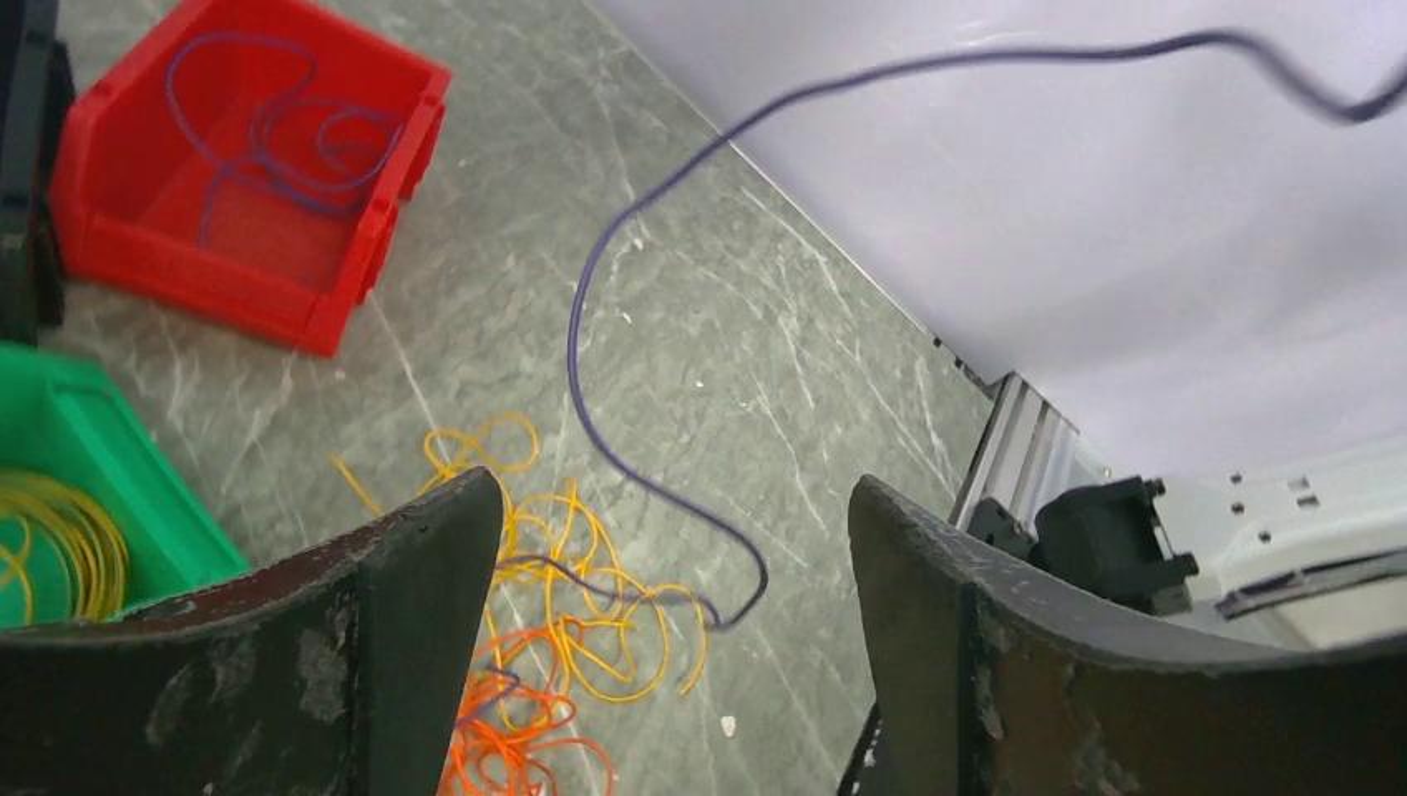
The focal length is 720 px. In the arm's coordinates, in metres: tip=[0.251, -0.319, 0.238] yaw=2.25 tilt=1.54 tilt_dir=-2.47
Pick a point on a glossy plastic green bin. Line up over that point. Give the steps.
Glossy plastic green bin: pixel (75, 438)
Where the gripper would land: (421, 719)
Offset right in the image ≈ -0.152 m
Offset up in the image ≈ 0.069 m
Image right, in the arm's axes = (cos(yaw), sin(yaw)) = (cos(2.25), sin(2.25)) = (-0.628, 0.778)
Image up, in the arm's axes = (-sin(yaw), cos(yaw)) = (-0.778, -0.628)
Move = offset right × image right + offset up × image up = -0.152 × (-0.628, 0.778) + 0.069 × (-0.778, -0.628) = (0.042, -0.162) m
New position = tip + move = (0.251, -0.319) + (0.042, -0.162) = (0.293, -0.481) m
Length of the move = √(0.042² + (-0.162)²) = 0.167 m
Lined up before moving (within 0.02 m)? 0.167 ≥ 0.02, so no
